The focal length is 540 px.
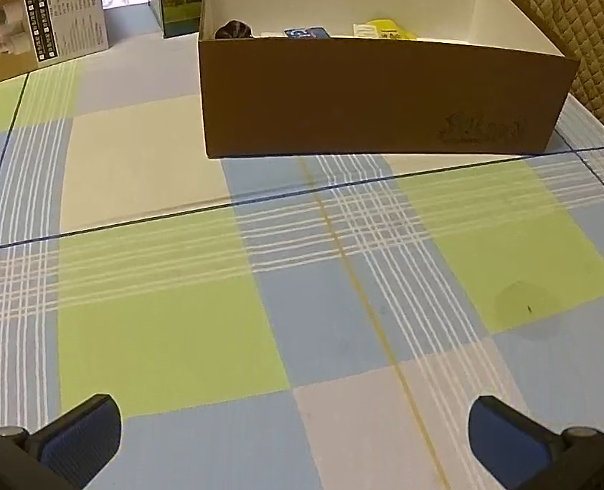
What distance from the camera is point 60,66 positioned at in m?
0.63

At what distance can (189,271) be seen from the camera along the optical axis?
41.9 cm

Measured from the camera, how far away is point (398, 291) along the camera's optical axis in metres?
0.42

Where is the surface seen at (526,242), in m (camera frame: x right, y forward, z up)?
(0.207, 0.464, 0.004)

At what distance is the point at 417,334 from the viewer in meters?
0.39

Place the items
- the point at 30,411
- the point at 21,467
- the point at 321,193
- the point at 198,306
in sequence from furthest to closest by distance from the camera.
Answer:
1. the point at 321,193
2. the point at 198,306
3. the point at 30,411
4. the point at 21,467

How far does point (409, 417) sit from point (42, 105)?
1.724 feet

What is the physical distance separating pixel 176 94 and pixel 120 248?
0.779ft

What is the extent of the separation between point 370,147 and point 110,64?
36.2 cm

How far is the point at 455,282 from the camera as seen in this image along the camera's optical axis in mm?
428

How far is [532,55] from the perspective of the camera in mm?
433

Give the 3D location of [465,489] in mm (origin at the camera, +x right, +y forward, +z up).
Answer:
(106, 308, -156)

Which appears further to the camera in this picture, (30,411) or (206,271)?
(206,271)

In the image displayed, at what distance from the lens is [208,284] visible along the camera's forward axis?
0.41 meters

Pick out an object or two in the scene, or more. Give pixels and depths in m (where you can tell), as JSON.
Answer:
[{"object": "blue packet", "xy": [306, 32]}, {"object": "brown cardboard box", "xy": [383, 102], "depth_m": 0.475}, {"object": "white product box", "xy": [31, 7], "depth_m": 0.556}]

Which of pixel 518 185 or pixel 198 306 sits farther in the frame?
pixel 518 185

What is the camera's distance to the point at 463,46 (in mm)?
433
